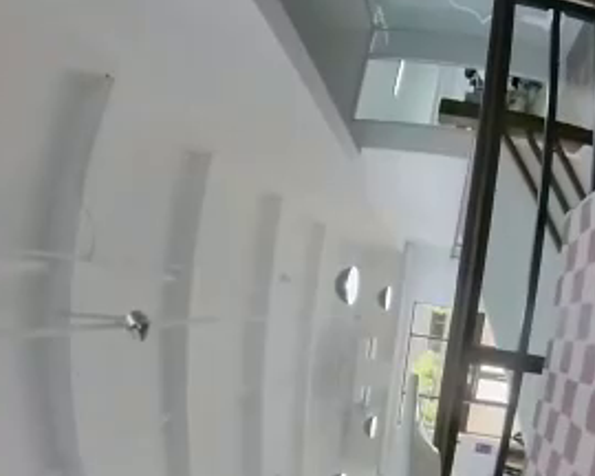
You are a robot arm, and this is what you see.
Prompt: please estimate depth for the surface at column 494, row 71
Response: roughly 102.2 cm

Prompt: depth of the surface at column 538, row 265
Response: roughly 83.7 cm

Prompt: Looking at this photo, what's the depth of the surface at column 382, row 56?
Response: roughly 421.6 cm

